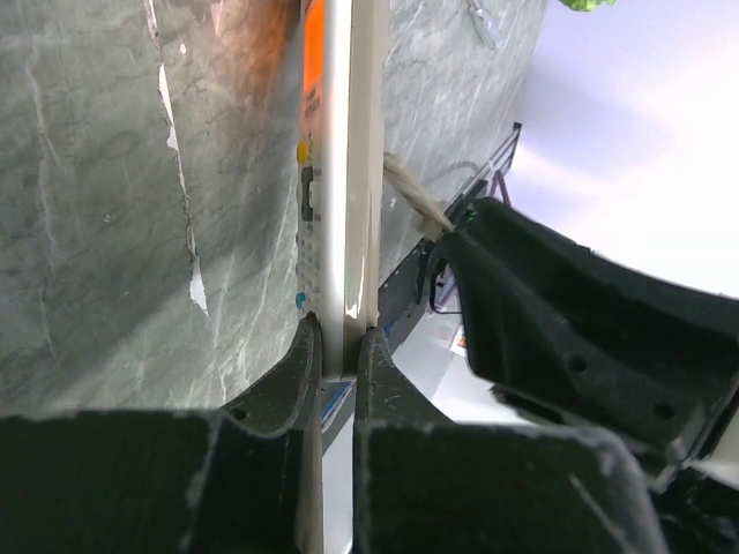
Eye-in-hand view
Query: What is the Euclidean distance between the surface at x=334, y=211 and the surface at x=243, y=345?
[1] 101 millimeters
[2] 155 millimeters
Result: 1
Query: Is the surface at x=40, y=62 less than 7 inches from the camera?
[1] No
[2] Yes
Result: 2
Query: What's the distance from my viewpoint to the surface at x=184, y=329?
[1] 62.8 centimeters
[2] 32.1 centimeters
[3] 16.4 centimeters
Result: 3
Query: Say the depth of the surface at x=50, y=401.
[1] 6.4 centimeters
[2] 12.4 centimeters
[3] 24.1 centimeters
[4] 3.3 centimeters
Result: 2
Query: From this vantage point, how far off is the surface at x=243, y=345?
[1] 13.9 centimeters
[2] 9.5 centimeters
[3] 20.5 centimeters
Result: 3
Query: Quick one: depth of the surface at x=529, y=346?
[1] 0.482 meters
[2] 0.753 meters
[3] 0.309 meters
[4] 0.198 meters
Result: 4
